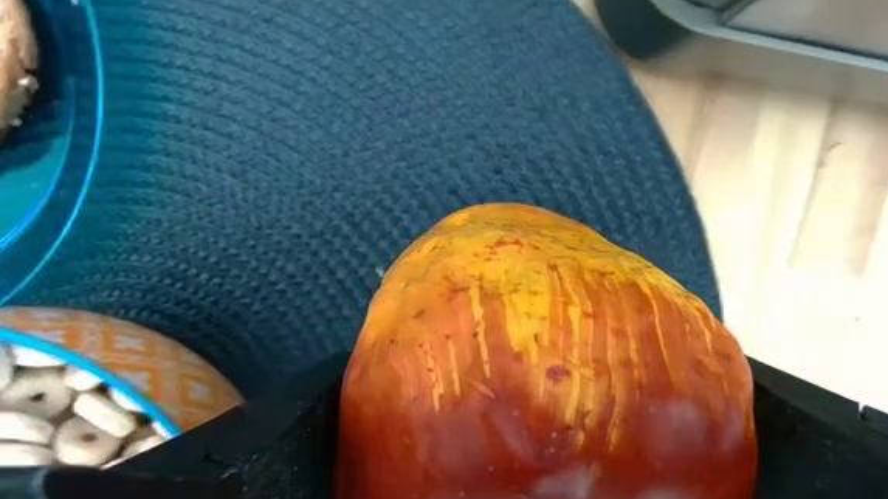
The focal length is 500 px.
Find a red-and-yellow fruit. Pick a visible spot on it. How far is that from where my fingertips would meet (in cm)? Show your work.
Where the fingertips would meet: pixel (539, 360), depth ~ 10.9 cm
Red-and-yellow fruit: pixel (546, 395), depth ~ 6.6 cm
Forward = object depth - fingertip depth = 6.6 - 10.9 = -4.3 cm
Right of the fingertips ~ -0.3 cm
Down from the fingertips ~ -0.3 cm
Total distance = sqrt(forward**2 + right**2 + down**2) = sqrt((-4.3)**2 + (-0.3)**2 + (-0.3)**2) = 4.3 cm
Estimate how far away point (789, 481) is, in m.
0.078
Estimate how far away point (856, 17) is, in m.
0.119
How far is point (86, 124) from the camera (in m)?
0.149
